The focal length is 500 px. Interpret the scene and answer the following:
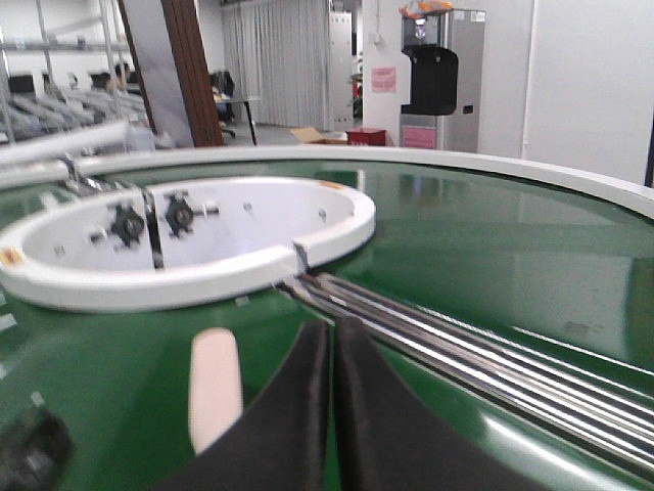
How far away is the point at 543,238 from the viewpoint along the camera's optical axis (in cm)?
85.1

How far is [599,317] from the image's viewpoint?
58.2cm

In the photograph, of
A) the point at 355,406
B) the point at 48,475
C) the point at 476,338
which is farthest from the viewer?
the point at 476,338

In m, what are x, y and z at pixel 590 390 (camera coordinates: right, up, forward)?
(0.233, -0.143, 0.452)

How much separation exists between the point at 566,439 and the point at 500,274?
33.6cm

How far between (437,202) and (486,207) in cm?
10.4

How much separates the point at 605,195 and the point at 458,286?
0.575 metres

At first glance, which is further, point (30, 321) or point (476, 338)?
point (30, 321)

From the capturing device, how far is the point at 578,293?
64.5cm

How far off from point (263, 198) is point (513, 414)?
83.9 cm

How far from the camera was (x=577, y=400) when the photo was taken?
43.8cm

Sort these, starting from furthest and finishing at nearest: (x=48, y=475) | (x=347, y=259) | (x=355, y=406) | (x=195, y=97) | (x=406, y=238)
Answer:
(x=195, y=97)
(x=406, y=238)
(x=347, y=259)
(x=48, y=475)
(x=355, y=406)

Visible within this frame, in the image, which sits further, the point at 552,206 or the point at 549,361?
the point at 552,206

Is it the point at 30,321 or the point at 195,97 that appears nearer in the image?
the point at 30,321

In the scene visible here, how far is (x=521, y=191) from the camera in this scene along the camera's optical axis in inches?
45.94

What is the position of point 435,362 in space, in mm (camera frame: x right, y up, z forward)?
(108, -133, 504)

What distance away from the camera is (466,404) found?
1.442 ft

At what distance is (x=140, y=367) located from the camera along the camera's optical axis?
51.3cm

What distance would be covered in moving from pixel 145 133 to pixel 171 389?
1.741 metres

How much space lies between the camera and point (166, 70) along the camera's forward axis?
82.01 inches

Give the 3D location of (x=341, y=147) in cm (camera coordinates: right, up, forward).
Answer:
(4.9, 27.1, 169.1)

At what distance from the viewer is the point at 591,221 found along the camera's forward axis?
36.67 inches

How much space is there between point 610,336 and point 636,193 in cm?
53.6
